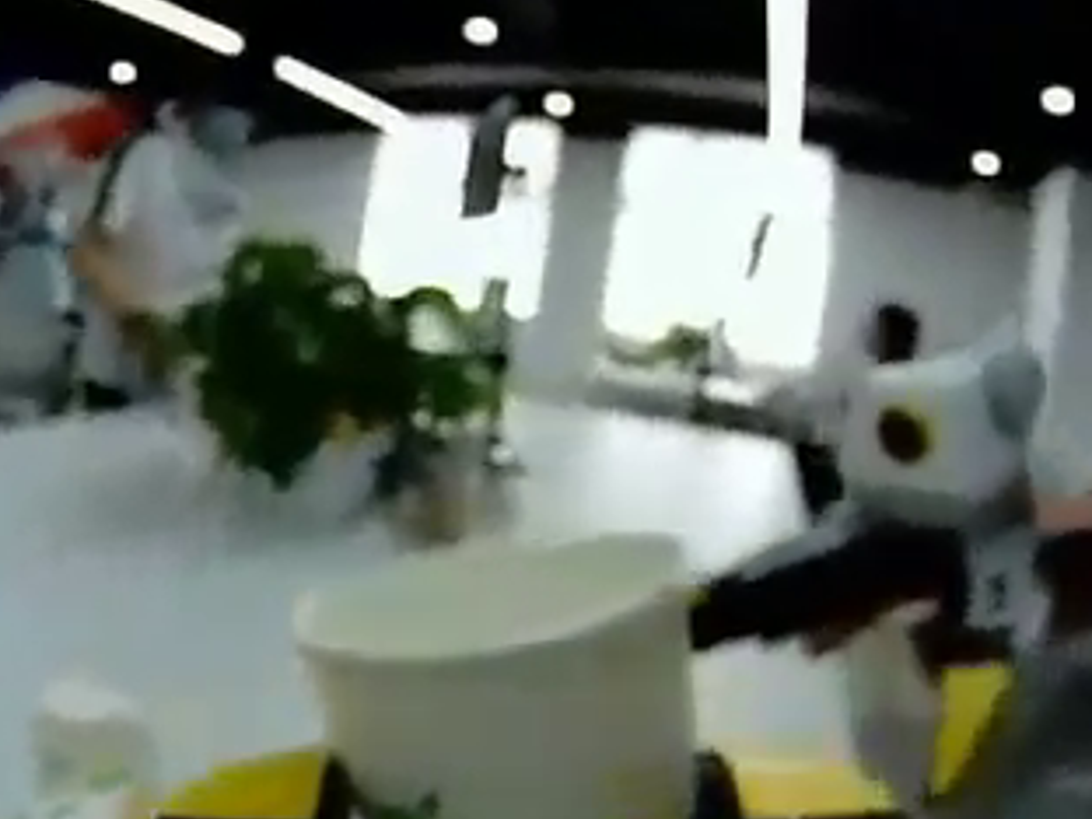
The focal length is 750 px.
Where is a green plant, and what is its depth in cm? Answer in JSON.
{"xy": [302, 362], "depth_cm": 69.3}
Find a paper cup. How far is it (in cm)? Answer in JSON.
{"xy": [505, 694], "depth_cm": 8.0}
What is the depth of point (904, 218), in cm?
475.4
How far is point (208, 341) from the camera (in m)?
0.741
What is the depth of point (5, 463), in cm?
83.7
